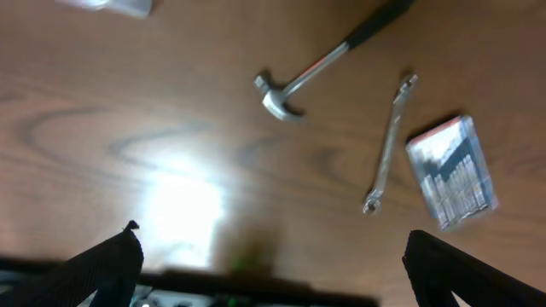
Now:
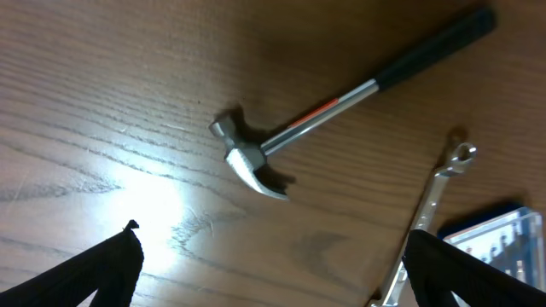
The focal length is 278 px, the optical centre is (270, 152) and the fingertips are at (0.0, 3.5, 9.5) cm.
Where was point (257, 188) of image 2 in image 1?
[283, 117]
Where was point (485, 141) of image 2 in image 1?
[426, 76]
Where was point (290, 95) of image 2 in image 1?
[297, 59]
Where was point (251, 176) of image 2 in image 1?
[278, 109]
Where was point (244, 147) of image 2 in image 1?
[272, 92]
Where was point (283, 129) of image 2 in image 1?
[295, 78]
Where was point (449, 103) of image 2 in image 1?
[396, 54]
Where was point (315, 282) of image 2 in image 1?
[327, 183]
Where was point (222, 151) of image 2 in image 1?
[259, 98]
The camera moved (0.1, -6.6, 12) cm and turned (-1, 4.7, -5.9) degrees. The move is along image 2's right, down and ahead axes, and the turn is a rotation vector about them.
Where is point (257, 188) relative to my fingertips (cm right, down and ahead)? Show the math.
In image 1: (283, 117)
Lens distortion: small
Without the rotation = (283, 117) rotated by (1, -4.7, 5.9) degrees = (264, 112)
Disparity in y = 112 - 188 = -76 px
Pixels from centre = 112 - 152 = -40 px
Depth = (focal length * move down - pixels from centre * move ahead) / disparity = (278 * (-6.6) - (-40) * 12) / (-76) = (-1834.8 - (-480)) / (-76) = -1354.8 / (-76) = 17.8 cm
Right of the camera = (x - centre x) * depth / focal length = (257 - 270) * 17.8 / 278 = -0.8 cm
Down from the camera = (y - centre y) * depth / focal length = (188 - 152) * 17.8 / 278 = 2.3 cm
From the fingertips = (right, down, depth) - fingertips = (-0.8, 2.3, 17.8) - (0.0, 3.5, 9.5) = (-0.8, -1.2, 8.3) cm
Between the fingers? no
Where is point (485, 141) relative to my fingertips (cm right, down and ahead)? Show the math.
In image 1: (426, 76)
Lens distortion: small
Without the rotation = (426, 76) rotated by (1, -4.7, 5.9) degrees = (405, 89)
Disparity in x = 405 - 485 = -80 px
Pixels from centre = 405 - 270 = 135 px
Depth = (focal length * move right - pixels from centre * move ahead) / disparity = (278 * 0.1 - 135 * 12) / (-80) = (27.8 - 1620) / (-80) = -1592.2 / (-80) = 19.9 cm
Right of the camera: about 15.6 cm
Down from the camera: about -0.8 cm
From the fingertips = (right, down, depth) - fingertips = (15.6, -0.8, 19.9) - (0.0, 3.5, 9.5) = (15.6, -4.3, 10.4) cm
Between the fingers? no
